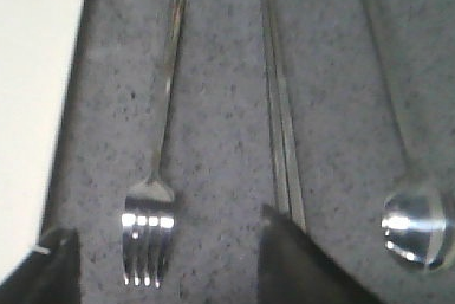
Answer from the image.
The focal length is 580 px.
Q1. For the next grasp on the spoon at (420,213), shift left or shift right?
A1. Right

Q2. How far forward along the tool axis does the spoon at (420,213) sit relative to the gripper's fingertips?
A2. 0.154 m

